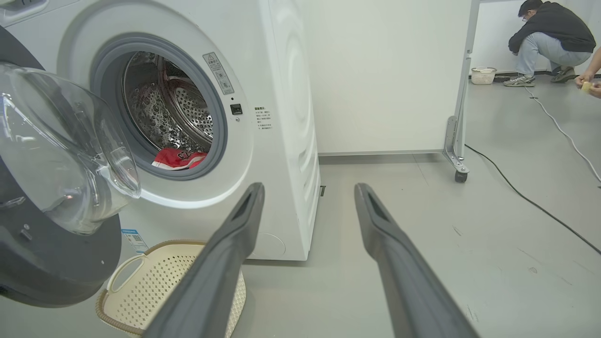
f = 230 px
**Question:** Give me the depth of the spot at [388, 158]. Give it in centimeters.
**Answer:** The depth is 123.3 cm.

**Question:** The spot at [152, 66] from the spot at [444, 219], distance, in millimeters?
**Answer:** The distance is about 1034 mm.

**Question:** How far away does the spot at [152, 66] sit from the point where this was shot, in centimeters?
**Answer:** I'd say 64.0 cm.

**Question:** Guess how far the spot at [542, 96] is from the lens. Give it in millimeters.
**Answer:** It's roughly 1824 mm from the lens.

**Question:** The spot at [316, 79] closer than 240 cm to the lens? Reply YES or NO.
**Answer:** YES

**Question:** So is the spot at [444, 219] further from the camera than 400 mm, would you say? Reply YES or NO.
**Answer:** YES

